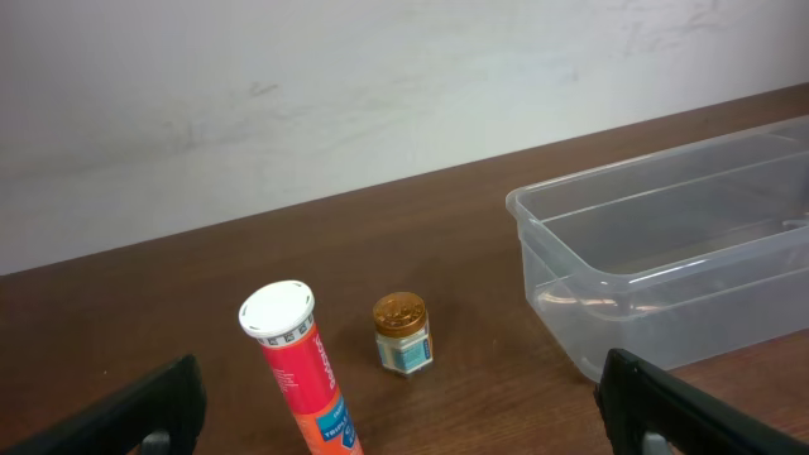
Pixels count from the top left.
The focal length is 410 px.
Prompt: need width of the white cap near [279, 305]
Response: Approximately 3.1 cm.

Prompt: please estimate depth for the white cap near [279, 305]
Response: Somewhere near 17.8 cm.

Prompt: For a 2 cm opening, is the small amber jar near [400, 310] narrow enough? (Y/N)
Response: N.

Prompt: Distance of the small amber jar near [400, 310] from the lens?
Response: Estimated at 29.4 cm.

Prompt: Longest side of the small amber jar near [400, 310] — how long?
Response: 6.1 cm or so.

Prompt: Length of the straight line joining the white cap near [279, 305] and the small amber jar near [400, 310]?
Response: About 12.9 cm, straight-line.

